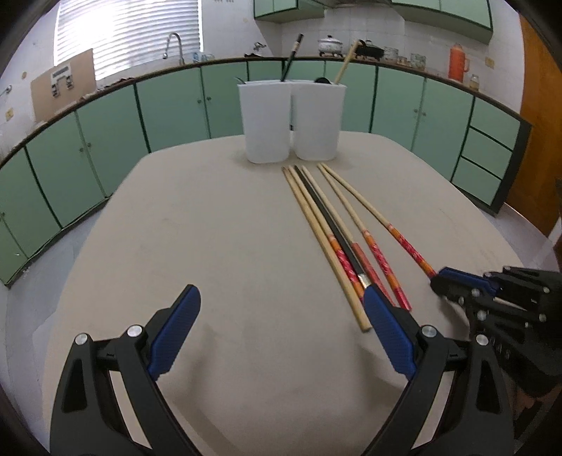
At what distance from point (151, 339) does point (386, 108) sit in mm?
1736

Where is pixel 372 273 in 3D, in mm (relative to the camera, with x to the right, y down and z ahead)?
(73, 35, 161)

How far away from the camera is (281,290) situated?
158 mm

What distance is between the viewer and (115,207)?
0.250 m

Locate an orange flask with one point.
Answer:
(458, 67)

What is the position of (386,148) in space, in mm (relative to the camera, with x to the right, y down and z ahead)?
(212, -167, 382)

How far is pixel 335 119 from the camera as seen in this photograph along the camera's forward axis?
27.7 cm

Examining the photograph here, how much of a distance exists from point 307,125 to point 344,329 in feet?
0.868

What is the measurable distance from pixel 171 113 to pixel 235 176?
1.375 m

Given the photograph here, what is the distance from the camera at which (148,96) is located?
102.1 centimetres

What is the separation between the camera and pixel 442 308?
0.132 m

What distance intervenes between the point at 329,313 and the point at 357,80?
1.754 meters

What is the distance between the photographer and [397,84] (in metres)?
1.092

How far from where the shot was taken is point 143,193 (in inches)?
10.77

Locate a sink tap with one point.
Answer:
[180, 49]

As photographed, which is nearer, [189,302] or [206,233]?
[189,302]

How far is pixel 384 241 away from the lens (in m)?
0.192

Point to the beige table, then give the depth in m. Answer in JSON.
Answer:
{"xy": [211, 228], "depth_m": 0.211}

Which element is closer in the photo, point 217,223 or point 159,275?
point 159,275

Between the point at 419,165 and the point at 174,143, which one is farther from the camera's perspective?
the point at 174,143
